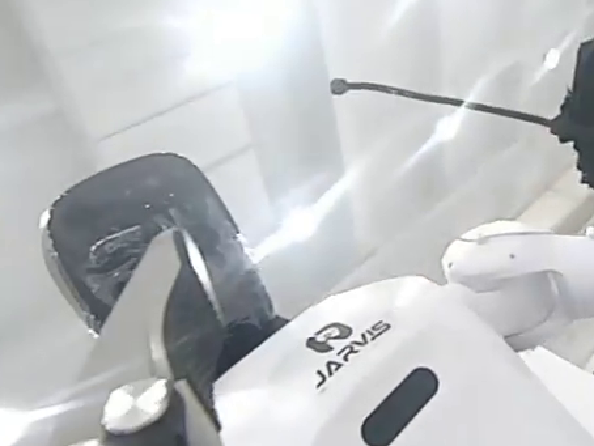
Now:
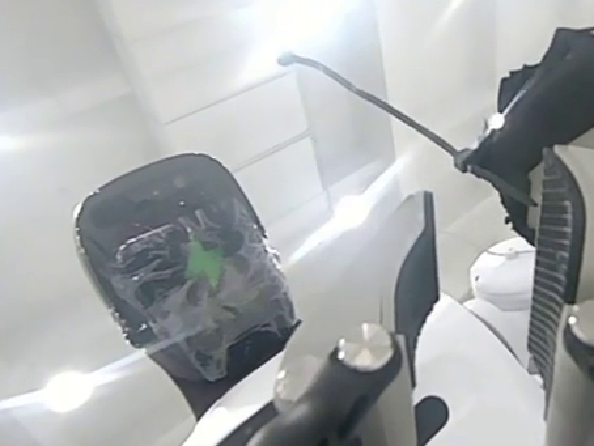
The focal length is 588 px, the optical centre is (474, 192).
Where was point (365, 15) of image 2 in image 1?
[308, 24]
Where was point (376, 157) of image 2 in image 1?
[324, 169]
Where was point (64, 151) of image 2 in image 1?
out of view
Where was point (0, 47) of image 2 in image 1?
out of view
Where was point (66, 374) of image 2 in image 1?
out of view
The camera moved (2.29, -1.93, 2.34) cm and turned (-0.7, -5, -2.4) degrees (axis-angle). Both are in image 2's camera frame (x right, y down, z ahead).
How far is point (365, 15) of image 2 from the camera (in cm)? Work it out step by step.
Match in image 1: (308, 24)
Lens distortion: small
Without the rotation = (308, 24) rotated by (0.7, 5, 2.4) degrees = (369, 14)
Parallax in x = 369 - 365 = 4 px, too small to triangulate
Estimated depth ~ 559.1 cm
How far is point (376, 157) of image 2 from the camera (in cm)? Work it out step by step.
Match in image 1: (324, 169)
Lens distortion: small
Without the rotation = (324, 169) rotated by (0.7, 5, 2.4) degrees = (379, 157)
Parallax in x = 379 - 376 = 3 px, too small to triangulate
Estimated depth ~ 623.3 cm
